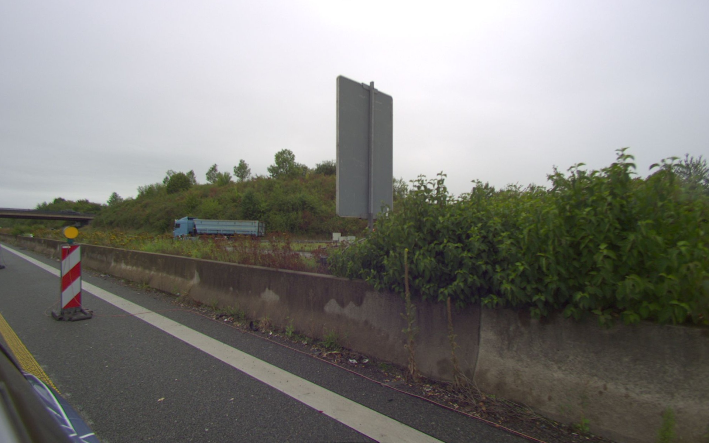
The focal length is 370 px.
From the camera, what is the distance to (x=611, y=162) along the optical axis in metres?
2.77

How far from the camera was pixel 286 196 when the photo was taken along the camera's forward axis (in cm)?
7420

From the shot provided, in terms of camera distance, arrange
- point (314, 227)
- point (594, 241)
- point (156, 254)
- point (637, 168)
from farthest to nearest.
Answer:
point (314, 227) > point (156, 254) > point (594, 241) > point (637, 168)

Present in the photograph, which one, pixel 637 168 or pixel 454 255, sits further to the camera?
pixel 454 255

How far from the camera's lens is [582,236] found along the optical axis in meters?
2.76

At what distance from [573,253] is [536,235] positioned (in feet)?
1.91

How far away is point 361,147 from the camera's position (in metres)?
5.52

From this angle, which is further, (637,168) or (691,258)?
(637,168)

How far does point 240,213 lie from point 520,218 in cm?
6710

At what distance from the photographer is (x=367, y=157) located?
5649mm

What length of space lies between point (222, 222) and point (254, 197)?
16780mm

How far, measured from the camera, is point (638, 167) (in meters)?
2.54

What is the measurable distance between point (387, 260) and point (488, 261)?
1112 millimetres

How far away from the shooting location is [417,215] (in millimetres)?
3749

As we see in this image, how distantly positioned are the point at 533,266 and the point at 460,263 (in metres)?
0.66

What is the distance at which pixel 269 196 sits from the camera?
73161mm

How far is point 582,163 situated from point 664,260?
2.61 feet

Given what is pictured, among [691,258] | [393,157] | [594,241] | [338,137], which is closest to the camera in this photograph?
[691,258]

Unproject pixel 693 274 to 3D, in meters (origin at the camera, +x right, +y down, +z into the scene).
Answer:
(2.09, 0.32, 2.24)

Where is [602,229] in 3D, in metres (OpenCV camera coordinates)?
(1.87, 0.07, 2.72)

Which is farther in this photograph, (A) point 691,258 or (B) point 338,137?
(B) point 338,137

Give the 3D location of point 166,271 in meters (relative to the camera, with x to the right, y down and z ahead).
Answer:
(-4.17, 1.14, 8.42)

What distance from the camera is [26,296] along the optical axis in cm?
798
